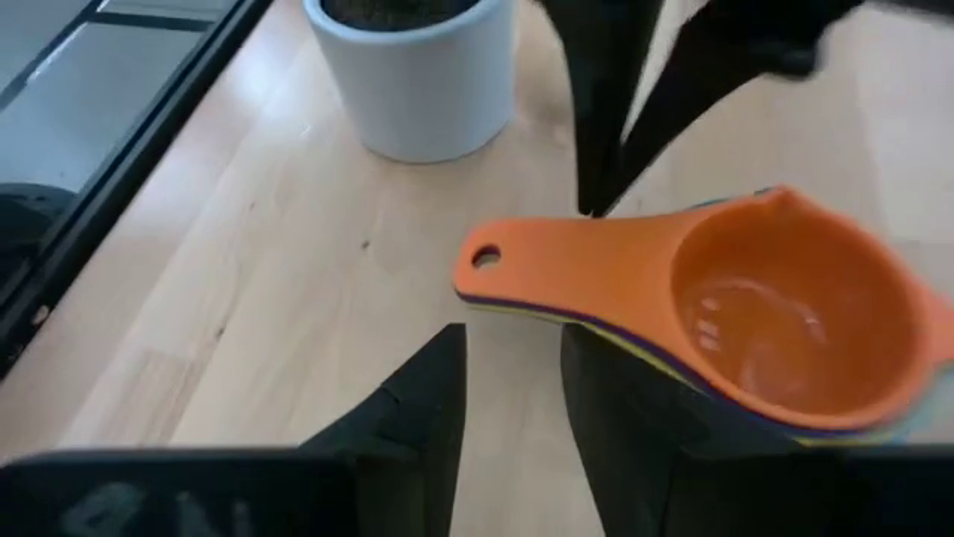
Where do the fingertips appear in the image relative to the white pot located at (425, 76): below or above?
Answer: Below.
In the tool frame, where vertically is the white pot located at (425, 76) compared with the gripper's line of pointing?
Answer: 6.0 cm up.
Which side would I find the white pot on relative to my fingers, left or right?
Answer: Left.
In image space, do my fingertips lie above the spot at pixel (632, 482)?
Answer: Yes.
